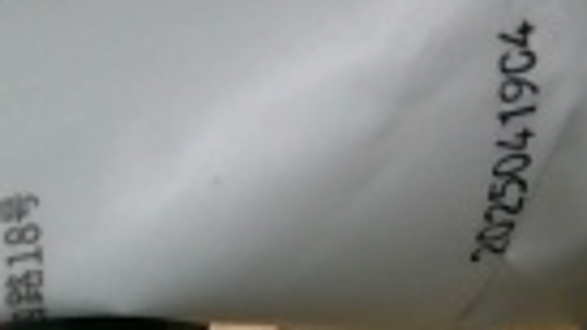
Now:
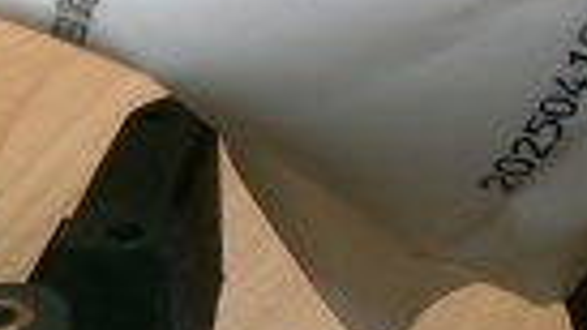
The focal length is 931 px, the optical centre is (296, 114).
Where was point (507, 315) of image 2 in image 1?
out of view
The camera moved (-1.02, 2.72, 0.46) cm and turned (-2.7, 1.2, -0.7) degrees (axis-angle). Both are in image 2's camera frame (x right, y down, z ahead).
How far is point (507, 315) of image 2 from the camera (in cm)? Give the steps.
Same point in image 1: out of view, so can't triangulate
Depth by eye ≈ 21.0 cm
